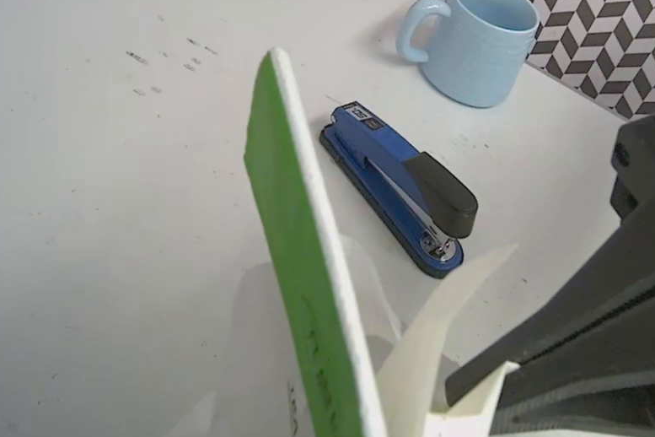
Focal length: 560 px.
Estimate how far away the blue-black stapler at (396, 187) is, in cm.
41.6
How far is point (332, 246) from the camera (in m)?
0.088
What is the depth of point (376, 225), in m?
0.439
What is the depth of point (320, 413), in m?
0.091
